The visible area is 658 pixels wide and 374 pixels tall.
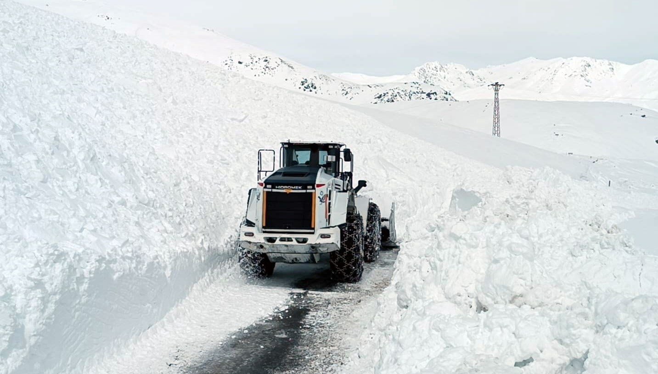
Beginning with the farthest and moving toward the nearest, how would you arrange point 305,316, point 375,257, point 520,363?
1. point 375,257
2. point 305,316
3. point 520,363

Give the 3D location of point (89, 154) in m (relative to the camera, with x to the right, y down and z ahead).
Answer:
(-4.55, -0.62, 10.25)

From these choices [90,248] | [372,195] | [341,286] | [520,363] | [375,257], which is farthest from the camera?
[372,195]

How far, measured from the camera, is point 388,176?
64.2 ft

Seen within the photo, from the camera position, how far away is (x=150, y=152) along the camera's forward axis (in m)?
13.1

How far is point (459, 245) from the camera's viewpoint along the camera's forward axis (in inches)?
274

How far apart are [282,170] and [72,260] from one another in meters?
5.13

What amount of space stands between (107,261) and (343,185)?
5.48m

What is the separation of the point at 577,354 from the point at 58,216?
674cm

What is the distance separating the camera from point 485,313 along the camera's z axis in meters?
5.62

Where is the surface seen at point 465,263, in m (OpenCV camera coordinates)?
(1.68, 0.94, 6.64)

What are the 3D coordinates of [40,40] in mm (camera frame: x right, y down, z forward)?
(-9004, -4573, 16812)

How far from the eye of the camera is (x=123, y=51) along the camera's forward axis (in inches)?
813

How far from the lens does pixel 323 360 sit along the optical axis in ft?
22.6

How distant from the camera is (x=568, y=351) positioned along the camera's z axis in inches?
186

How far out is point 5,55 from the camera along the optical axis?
1368 cm

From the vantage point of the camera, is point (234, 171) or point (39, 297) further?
point (234, 171)

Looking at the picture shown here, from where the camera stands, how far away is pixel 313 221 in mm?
10055

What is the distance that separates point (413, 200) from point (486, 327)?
1282 cm

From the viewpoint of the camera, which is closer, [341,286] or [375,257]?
[341,286]

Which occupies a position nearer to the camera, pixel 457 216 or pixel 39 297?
pixel 39 297

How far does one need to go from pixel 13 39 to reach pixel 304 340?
13.1 metres

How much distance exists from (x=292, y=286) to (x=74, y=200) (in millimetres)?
4226
